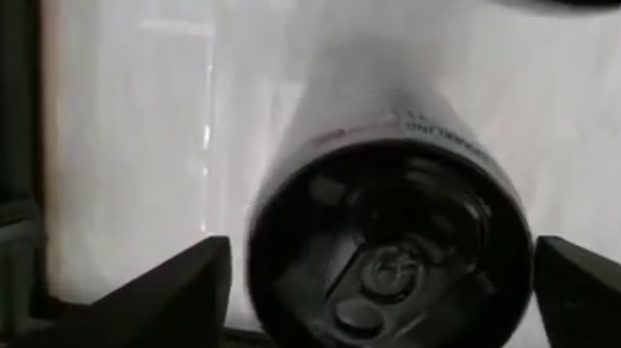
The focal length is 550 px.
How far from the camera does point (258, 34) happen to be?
0.243 metres

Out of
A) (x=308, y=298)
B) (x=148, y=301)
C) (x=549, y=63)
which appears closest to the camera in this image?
(x=148, y=301)

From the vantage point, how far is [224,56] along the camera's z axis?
0.813 ft

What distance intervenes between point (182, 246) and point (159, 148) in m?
0.053

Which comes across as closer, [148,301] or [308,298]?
[148,301]

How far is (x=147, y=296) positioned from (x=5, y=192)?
0.734ft

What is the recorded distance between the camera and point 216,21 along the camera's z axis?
0.243 m

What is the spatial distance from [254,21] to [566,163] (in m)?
0.158

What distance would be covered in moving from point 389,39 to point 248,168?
0.091 m

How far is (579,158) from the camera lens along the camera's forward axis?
9.80 inches

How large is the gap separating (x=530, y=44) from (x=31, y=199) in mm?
244

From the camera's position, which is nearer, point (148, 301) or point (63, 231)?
point (148, 301)

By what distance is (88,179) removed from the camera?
27.5 cm

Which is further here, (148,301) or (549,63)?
(549,63)

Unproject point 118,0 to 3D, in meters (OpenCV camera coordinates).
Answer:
(-0.086, -0.078, 0.243)

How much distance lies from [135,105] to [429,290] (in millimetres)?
194

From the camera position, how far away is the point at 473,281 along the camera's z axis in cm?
10.8

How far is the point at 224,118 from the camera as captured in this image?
0.258 meters

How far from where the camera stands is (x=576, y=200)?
0.256 meters

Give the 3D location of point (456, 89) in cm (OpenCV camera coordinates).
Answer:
(6.6, -3.8, 24.3)

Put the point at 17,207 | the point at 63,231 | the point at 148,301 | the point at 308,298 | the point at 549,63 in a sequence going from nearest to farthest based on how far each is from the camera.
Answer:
the point at 148,301 → the point at 308,298 → the point at 549,63 → the point at 17,207 → the point at 63,231

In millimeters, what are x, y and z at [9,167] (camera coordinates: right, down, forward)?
(-143, -3, 262)

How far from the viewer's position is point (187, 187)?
27.2cm
